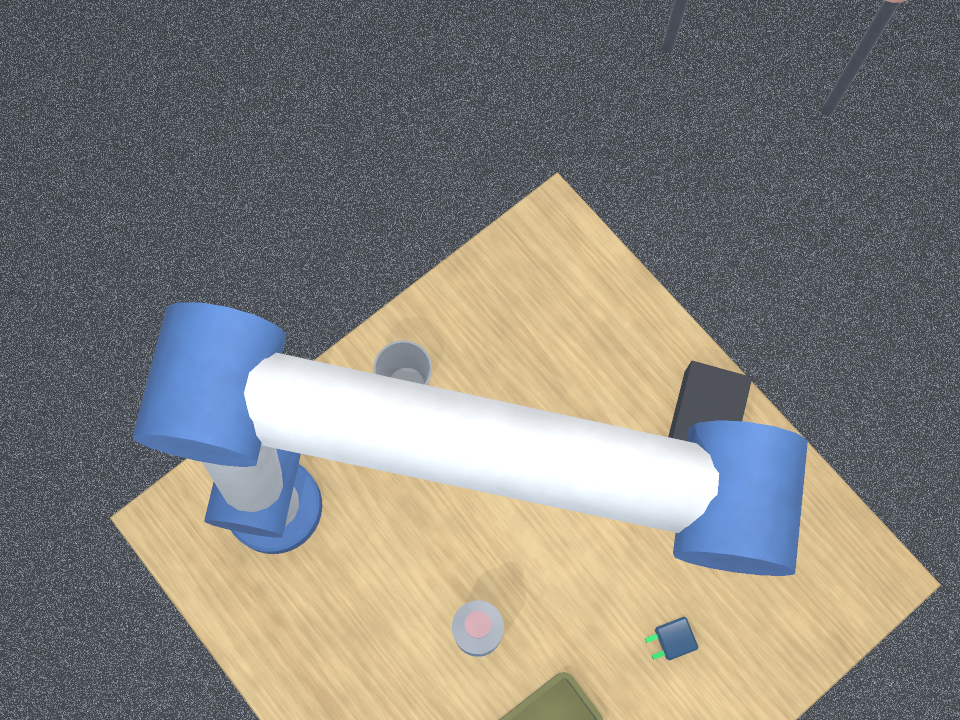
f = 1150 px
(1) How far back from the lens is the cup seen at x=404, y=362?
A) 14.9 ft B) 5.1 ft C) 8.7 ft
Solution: B
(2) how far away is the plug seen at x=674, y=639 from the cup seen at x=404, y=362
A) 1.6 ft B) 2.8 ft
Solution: A
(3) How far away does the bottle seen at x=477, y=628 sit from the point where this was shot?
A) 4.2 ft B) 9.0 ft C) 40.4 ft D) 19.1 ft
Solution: A
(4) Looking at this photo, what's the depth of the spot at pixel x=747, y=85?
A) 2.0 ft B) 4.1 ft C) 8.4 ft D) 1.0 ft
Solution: C
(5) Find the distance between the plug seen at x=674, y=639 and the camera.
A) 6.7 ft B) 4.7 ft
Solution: B
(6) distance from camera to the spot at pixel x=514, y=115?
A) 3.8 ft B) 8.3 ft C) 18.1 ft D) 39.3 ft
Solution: B
